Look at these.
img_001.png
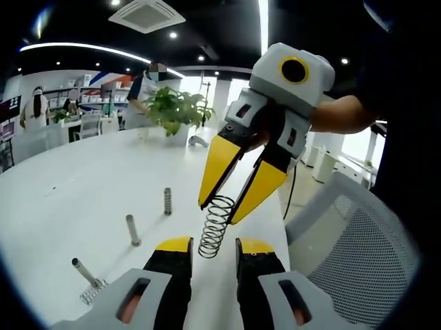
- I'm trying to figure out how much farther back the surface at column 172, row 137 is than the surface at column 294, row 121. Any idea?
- 60.5 cm
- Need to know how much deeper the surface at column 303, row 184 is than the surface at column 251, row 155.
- 190.9 cm
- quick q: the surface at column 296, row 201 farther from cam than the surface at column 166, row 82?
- Nope
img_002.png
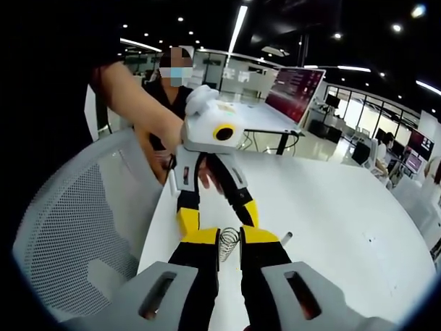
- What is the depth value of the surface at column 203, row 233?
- 9.7 cm
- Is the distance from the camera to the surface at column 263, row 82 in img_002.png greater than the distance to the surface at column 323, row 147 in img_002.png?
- Yep
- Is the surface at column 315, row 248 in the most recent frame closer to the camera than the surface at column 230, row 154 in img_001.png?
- Nope
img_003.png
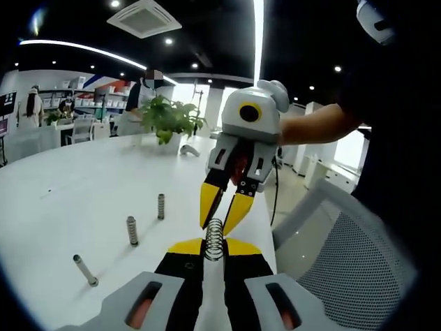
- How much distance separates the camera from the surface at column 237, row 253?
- 7.9 cm
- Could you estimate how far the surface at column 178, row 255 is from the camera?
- 7.2 cm
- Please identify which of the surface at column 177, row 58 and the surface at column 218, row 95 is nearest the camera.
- The surface at column 177, row 58
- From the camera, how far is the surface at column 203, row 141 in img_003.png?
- 152.6 cm
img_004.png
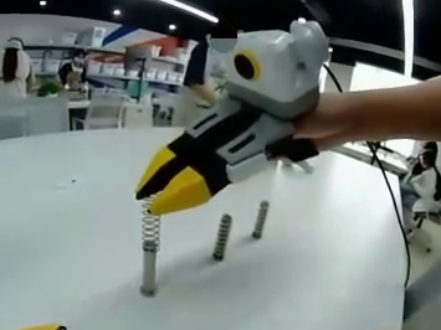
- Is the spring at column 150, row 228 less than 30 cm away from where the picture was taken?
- Yep
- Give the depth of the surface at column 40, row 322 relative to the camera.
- 15.3 cm
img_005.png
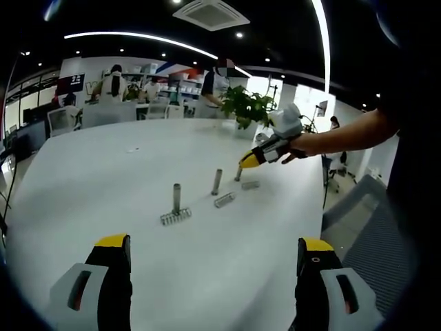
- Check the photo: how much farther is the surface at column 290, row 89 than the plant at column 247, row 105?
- 319.5 cm
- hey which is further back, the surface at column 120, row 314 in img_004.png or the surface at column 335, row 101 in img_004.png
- The surface at column 335, row 101 in img_004.png
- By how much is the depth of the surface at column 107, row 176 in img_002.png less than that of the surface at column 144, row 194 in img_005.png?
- 5.5 cm
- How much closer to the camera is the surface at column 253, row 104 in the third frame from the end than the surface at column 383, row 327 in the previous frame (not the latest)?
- 5.3 cm
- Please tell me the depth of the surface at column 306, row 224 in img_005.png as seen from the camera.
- 25.9 cm
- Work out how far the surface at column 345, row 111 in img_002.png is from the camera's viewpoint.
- 414.5 cm
